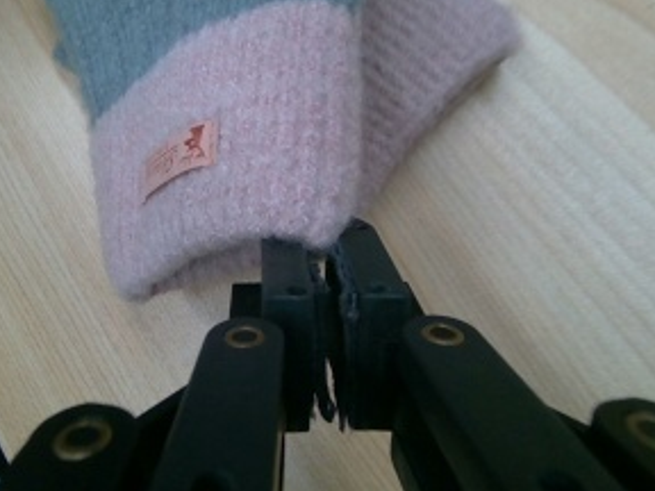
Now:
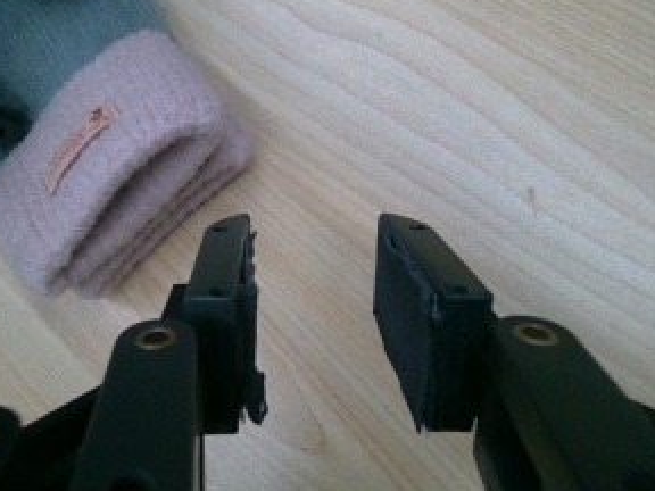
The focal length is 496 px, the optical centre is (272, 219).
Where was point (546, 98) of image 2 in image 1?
out of view
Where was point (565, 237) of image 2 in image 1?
out of view
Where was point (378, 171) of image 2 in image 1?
[607, 178]
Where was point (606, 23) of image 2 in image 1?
out of view
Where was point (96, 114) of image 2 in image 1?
moved
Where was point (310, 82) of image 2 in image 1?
[545, 48]
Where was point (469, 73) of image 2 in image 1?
out of view
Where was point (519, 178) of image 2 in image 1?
out of view
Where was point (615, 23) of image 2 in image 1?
out of view
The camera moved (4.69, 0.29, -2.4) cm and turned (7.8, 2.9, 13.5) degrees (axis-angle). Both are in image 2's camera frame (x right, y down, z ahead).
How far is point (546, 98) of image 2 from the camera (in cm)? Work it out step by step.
Same point in image 1: out of view, so can't triangulate
Depth by eye ≈ 16.2 cm
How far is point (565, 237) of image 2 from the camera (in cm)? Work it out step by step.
Same point in image 1: out of view, so can't triangulate
Depth by eye ≈ 15.1 cm
